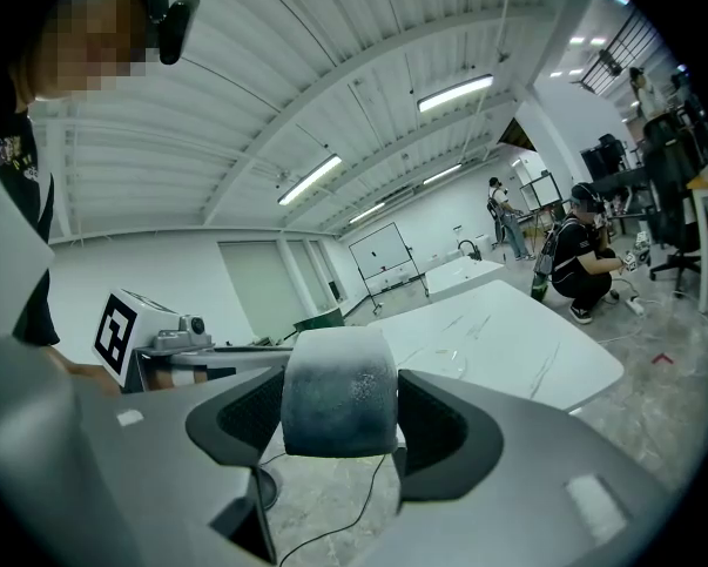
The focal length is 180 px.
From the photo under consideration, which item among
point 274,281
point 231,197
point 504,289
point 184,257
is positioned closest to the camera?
point 504,289

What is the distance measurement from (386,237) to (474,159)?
3.935 metres

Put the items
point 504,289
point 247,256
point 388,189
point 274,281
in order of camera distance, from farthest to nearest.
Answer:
point 388,189 > point 274,281 > point 247,256 > point 504,289

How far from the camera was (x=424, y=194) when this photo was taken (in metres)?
4.729

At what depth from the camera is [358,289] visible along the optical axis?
542.1cm

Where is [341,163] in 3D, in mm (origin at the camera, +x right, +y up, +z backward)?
(-212, 2138, -2802)

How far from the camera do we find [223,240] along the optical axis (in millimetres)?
2609

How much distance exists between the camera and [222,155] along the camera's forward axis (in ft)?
4.725

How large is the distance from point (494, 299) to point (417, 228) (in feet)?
16.336

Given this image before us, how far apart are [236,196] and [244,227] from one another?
2.345ft

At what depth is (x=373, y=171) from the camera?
3.521 meters

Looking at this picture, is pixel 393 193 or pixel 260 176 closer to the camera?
pixel 260 176

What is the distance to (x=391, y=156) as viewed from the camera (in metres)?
2.817

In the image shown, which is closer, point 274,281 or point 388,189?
point 274,281

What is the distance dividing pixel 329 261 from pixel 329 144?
323.1 cm

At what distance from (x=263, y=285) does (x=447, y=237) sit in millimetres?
5022

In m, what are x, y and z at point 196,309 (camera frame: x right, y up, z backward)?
(-2.117, -0.354, -1.883)

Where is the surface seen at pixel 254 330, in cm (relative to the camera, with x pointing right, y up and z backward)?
(-168.7, -80.2, -269.7)

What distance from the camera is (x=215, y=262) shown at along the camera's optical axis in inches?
92.62

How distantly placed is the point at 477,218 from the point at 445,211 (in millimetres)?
966

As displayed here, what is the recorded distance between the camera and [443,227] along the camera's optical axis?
189.94 inches

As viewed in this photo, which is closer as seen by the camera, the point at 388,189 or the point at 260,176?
the point at 260,176

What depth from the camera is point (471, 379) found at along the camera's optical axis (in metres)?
0.307
